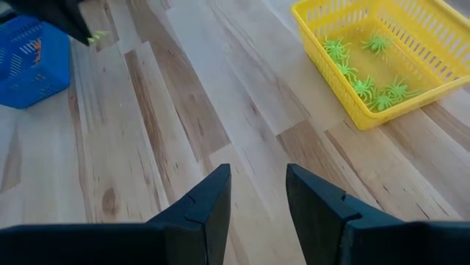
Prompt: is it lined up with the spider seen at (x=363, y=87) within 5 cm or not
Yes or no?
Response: no

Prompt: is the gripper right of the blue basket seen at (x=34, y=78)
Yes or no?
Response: yes

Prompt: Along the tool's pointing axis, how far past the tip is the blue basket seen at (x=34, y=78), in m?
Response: The blue basket seen at (x=34, y=78): 0.239 m.

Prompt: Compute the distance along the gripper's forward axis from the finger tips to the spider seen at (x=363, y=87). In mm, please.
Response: Approx. 149 mm.

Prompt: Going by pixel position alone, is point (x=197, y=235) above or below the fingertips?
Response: In the picture, point (x=197, y=235) is below the fingertips.

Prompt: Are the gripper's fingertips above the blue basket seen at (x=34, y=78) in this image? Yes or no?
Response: No.

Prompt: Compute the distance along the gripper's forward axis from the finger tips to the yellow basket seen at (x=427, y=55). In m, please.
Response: The yellow basket seen at (x=427, y=55): 0.150 m.

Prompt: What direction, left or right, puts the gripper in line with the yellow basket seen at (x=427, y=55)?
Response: That's right.

